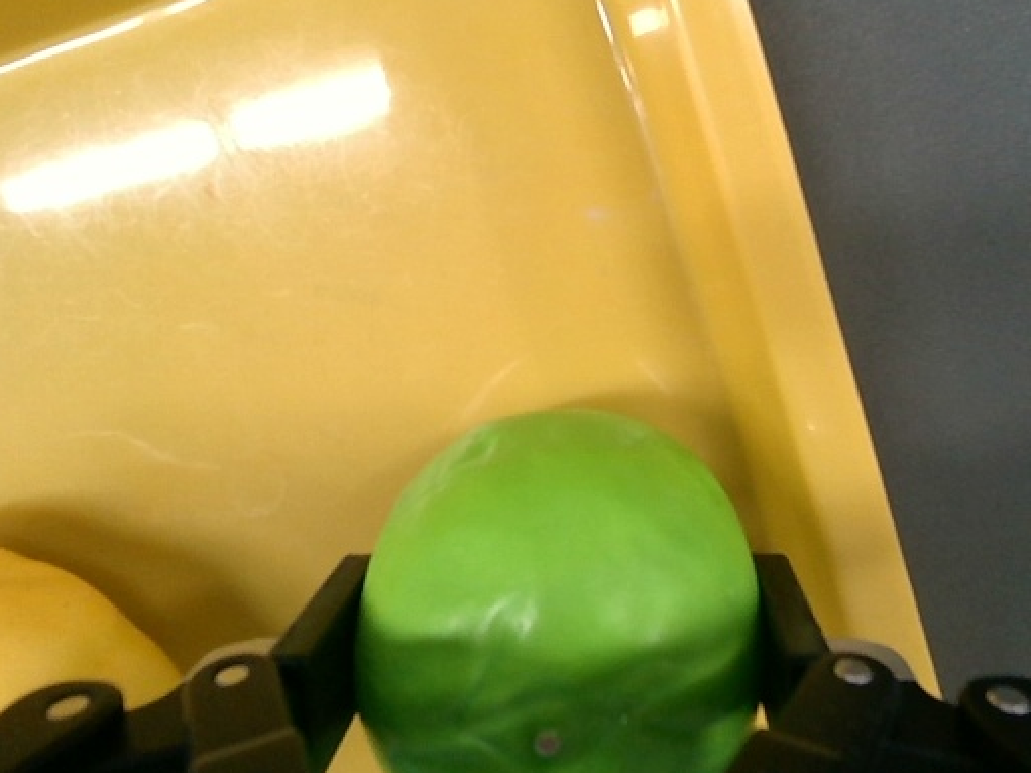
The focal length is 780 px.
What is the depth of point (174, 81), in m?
0.165
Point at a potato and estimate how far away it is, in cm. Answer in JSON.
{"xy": [31, 640], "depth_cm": 14.4}
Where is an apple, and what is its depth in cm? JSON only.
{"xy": [555, 610], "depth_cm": 11.1}
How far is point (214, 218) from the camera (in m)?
0.169
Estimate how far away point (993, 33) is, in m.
0.167
